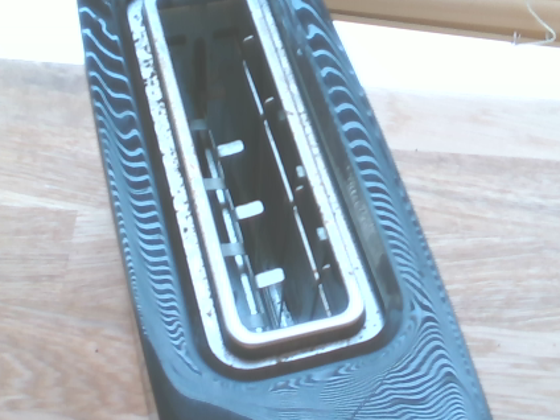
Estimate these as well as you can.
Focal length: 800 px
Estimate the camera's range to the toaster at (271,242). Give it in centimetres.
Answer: ~27.6 centimetres
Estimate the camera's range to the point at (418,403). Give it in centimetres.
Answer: ~19.6 centimetres
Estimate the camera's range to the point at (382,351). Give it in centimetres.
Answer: ~20.4 centimetres
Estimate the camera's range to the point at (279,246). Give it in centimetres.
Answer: ~26.8 centimetres
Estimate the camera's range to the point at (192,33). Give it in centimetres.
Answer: ~28.0 centimetres
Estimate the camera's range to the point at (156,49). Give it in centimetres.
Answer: ~25.4 centimetres
